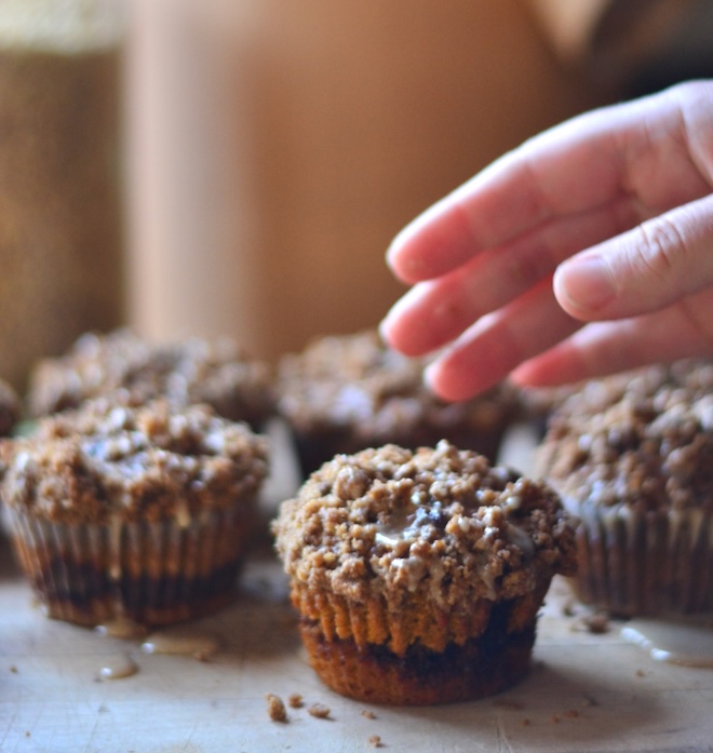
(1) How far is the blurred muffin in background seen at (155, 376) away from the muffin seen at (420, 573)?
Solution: about 16.6cm
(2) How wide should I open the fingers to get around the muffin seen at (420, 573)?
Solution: about 6.7cm
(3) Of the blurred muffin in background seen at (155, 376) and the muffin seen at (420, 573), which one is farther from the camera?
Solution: the blurred muffin in background
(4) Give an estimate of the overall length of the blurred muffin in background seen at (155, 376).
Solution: about 8.0cm
